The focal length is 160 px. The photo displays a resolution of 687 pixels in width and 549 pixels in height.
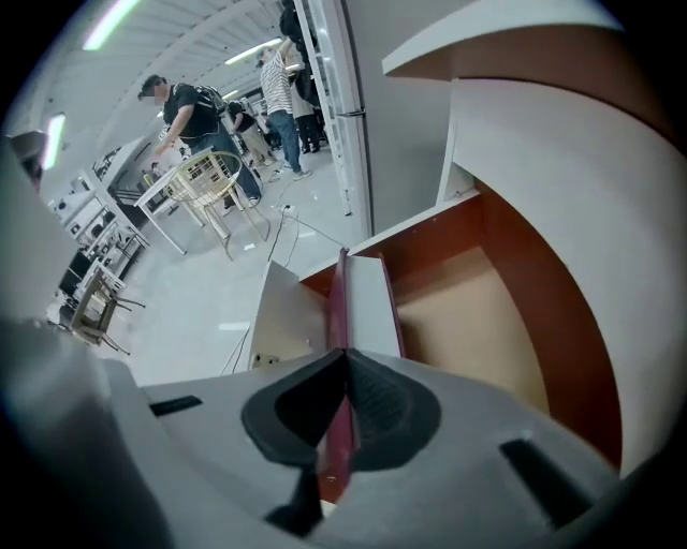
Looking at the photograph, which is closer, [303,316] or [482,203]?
[482,203]

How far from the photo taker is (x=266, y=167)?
2.657 m

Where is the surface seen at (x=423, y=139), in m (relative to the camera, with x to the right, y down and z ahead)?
(0.245, -0.408, 0.398)

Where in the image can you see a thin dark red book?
(337, 312)

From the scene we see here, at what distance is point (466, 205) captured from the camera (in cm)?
15.2

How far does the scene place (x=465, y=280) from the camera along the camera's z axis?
19.5 cm

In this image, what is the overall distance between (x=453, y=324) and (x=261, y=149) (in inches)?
155.24

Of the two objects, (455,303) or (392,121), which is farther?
(392,121)

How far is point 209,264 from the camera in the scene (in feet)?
3.999

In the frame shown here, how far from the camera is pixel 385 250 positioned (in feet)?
0.667

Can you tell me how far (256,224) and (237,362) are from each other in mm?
1209

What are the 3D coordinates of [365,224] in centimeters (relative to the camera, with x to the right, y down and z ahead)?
(8.5, -19.0, 66.5)

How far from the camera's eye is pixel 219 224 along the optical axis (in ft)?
4.214

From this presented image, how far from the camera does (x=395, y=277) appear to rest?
244 millimetres

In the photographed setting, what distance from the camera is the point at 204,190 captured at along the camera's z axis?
94.0 centimetres

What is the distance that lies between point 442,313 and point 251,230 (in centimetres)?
160.8

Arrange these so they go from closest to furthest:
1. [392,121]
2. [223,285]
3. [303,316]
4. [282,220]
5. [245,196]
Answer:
[303,316] → [392,121] → [223,285] → [282,220] → [245,196]

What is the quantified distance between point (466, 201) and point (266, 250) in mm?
1244
